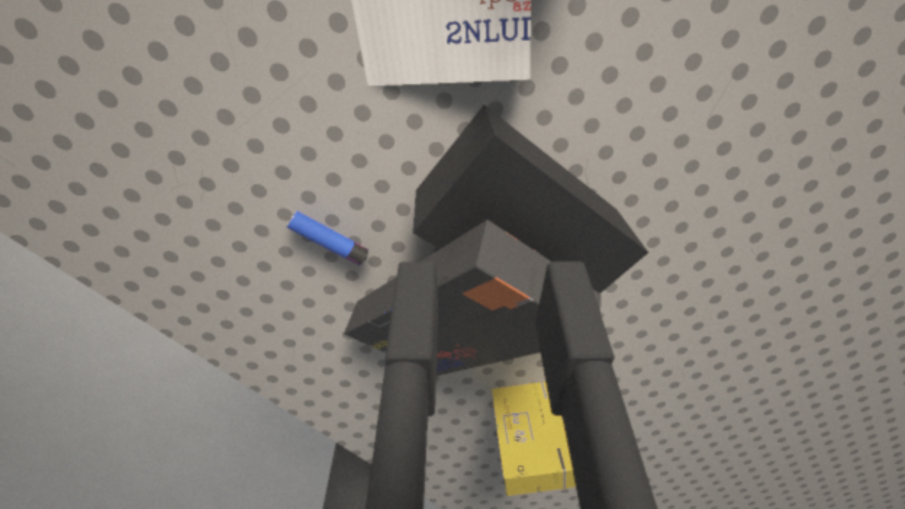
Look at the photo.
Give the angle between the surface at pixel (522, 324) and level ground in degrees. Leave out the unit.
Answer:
27
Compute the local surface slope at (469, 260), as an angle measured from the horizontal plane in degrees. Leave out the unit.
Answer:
89
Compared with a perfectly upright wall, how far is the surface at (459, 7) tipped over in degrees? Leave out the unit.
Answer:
79
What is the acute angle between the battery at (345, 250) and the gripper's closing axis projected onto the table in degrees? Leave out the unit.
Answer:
37
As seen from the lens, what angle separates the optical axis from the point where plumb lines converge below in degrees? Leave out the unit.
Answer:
36
